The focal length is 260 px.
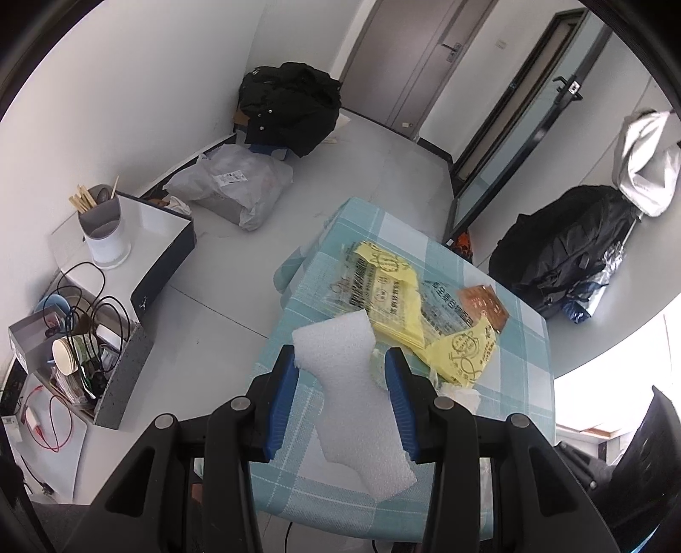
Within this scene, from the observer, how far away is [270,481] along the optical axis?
153 millimetres

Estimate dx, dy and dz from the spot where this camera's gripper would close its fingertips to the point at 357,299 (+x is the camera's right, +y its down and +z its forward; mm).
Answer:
(15, -28, 91)

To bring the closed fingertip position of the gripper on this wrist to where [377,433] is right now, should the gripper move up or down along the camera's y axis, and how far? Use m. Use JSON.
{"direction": "down", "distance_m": 0.031}

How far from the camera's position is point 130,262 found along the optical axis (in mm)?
487

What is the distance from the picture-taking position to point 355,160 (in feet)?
4.573

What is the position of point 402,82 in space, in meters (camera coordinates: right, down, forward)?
(0.539, -1.804, 1.699)

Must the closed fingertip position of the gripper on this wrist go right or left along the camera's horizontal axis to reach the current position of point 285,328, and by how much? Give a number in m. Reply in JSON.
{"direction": "left", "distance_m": 0.048}

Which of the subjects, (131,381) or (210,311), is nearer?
(131,381)

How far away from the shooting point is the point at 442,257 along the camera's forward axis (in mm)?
374

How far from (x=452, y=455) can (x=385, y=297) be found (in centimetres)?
19.6

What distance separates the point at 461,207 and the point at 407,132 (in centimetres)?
129.9

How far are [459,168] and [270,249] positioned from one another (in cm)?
188.0

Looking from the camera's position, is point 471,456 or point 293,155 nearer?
point 471,456

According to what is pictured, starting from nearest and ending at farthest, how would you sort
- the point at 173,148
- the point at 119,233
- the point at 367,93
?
the point at 119,233, the point at 173,148, the point at 367,93

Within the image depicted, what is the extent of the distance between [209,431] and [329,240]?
268mm

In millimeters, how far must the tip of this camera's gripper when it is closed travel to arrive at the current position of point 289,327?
109

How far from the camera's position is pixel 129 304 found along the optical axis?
1.428 feet

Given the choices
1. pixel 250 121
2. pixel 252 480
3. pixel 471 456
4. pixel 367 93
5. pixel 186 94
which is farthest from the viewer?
pixel 367 93

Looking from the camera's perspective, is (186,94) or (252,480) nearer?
(252,480)

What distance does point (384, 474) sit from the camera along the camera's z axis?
9.9 centimetres

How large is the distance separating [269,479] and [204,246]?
73.5cm

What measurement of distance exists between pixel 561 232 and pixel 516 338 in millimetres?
320

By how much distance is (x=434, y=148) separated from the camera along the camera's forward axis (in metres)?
2.076

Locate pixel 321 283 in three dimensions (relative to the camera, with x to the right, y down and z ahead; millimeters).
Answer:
(-19, -8, 269)

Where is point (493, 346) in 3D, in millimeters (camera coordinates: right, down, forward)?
(191, 69, 280)

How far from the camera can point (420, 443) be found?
0.063m

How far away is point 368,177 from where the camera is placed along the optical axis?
131.6 centimetres
